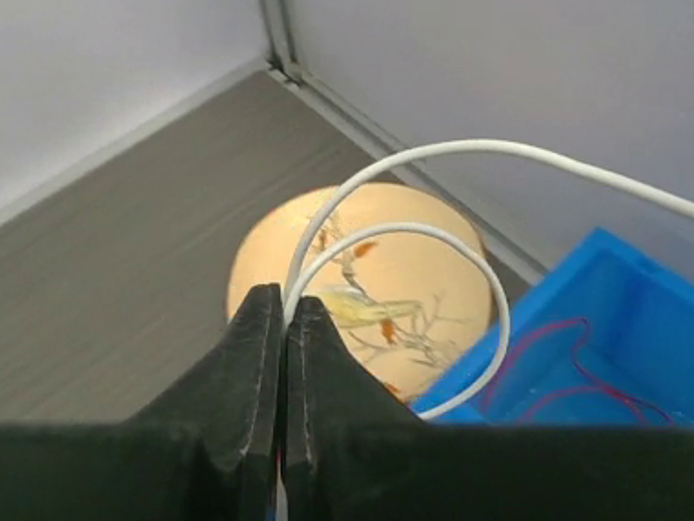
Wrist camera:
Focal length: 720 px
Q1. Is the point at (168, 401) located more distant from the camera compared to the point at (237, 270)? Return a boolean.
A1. false

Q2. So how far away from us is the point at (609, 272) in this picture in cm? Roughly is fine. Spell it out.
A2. forty-four centimetres

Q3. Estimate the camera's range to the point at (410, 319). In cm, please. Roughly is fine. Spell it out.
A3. fifty-three centimetres

